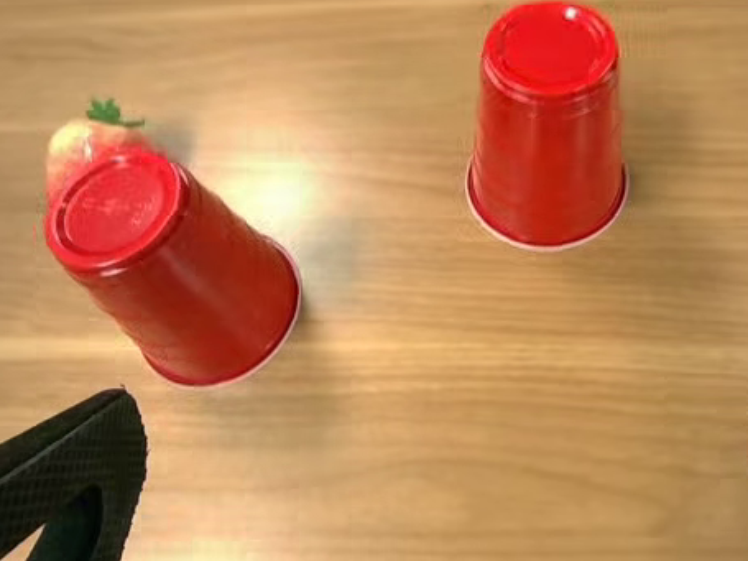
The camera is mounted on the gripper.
Grasp planning: width of the cup at (546, 185)? Roughly is fine. Reply in plain English. -> For the cup at (546, 185), the width is 3 inches.
I need to know which of the cup at (546, 185) and the strawberry at (83, 140) is farther from the camera. Reply in plain English. -> For the cup at (546, 185) versus the strawberry at (83, 140), the deeper object is the strawberry.
longest dimension the cup at (546, 185)
Roughly is fine. Reply in plain English. -> End to end, the cup at (546, 185) spans about 5 inches.
